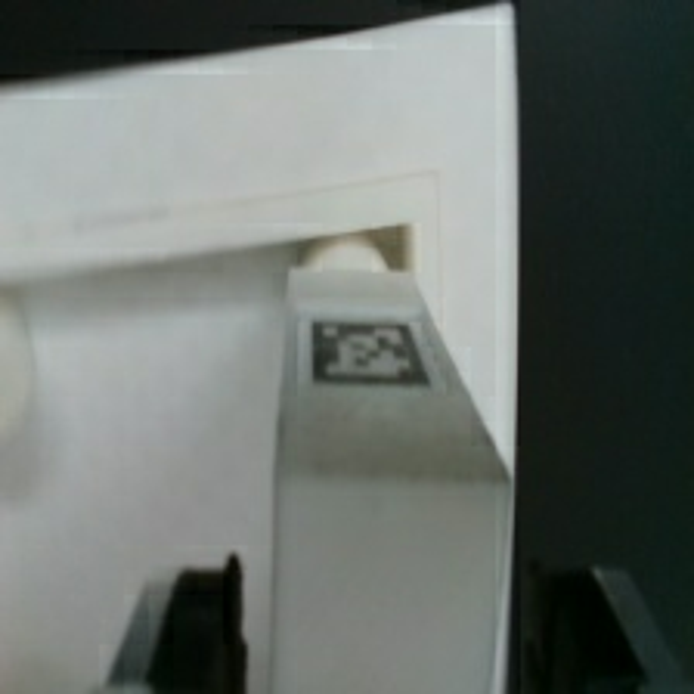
Comparing the spot at pixel x=181, y=38 and the spot at pixel x=60, y=97, the more distant object is the spot at pixel x=181, y=38.
Comparing the spot at pixel x=134, y=543 and the spot at pixel x=373, y=119, the more distant object is the spot at pixel x=134, y=543.
Comparing the spot at pixel x=463, y=574 and the spot at pixel x=116, y=85, the more distant object is the spot at pixel x=116, y=85.
The spot at pixel x=283, y=51 lies at roughly 12 cm from the camera.
The segment joining the spot at pixel x=134, y=543 and the spot at pixel x=60, y=97 has a length of 9 cm.
The 3D distance between the spot at pixel x=373, y=119 and the spot at pixel x=181, y=38 comes to 6 cm.
